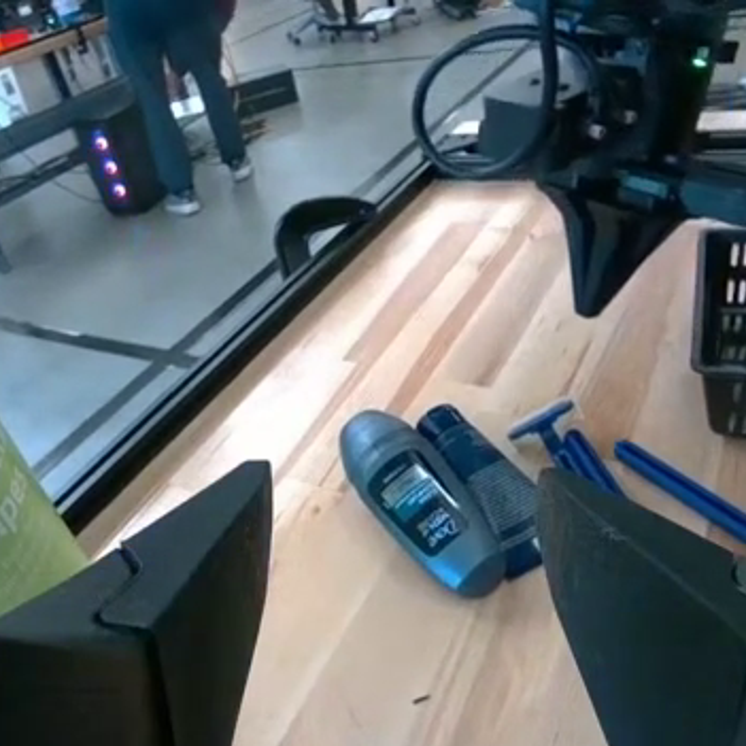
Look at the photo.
[request] How far to the side of the end effector does the dark tubes @ (438, 494) lie?
[reply] right by 3.3 centimeters
[request] With 9 centimeters more along my pointing direction, would I still be short of the dark tubes @ (438, 494)? True or false?
[reply] true
